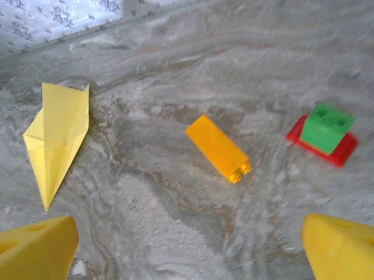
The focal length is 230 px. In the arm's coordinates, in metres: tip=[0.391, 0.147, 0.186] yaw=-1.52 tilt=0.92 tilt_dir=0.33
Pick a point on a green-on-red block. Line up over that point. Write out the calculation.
Green-on-red block: pixel (324, 134)
Spot straight below the gripper: (247, 235)
Offset right in the image: about 0.084 m
Offset up in the image: about 0.079 m
Image right, in the arm's axes = (cos(yaw), sin(yaw)) = (cos(-1.52), sin(-1.52)) = (0.051, -0.999)
Image up, in the arm's axes = (-sin(yaw), cos(yaw)) = (0.999, 0.051)
Move = offset right * image right + offset up * image up = 0.084 * (0.051, -0.999) + 0.079 * (0.999, 0.051) = (0.083, -0.080) m
Target = tip + move = (0.391, 0.147) + (0.083, -0.080) = (0.474, 0.067) m
Distance to move = sqrt(0.083^2 + (-0.080)^2) = 0.115 m
Lined up already (within 0.02 m)? 0.115 >= 0.02, so no
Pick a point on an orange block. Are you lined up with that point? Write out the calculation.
Orange block: pixel (219, 148)
Spot straight below the gripper: (247, 235)
Offset right in the image: about -0.014 m
Offset up in the image: about 0.090 m
Image right, in the arm's axes = (cos(yaw), sin(yaw)) = (cos(-1.52), sin(-1.52)) = (0.051, -0.999)
Image up, in the arm's axes = (-sin(yaw), cos(yaw)) = (0.999, 0.051)
Move = offset right * image right + offset up * image up = -0.014 * (0.051, -0.999) + 0.090 * (0.999, 0.051) = (0.089, 0.019) m
Target = tip + move = (0.391, 0.147) + (0.089, 0.019) = (0.480, 0.166) m
Distance to move = sqrt(0.089^2 + 0.019^2) = 0.091 m
Lined up (within 0.02 m)? 0.091 >= 0.02, so no
